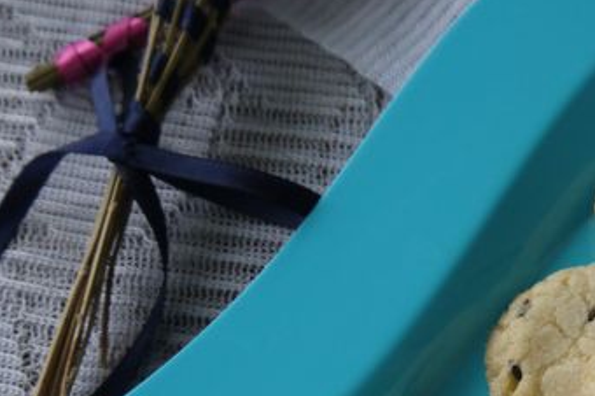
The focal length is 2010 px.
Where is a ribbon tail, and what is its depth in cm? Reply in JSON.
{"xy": [231, 186], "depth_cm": 43.1}
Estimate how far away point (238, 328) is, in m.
0.41
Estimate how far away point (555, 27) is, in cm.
42.7
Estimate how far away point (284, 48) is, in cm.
46.3
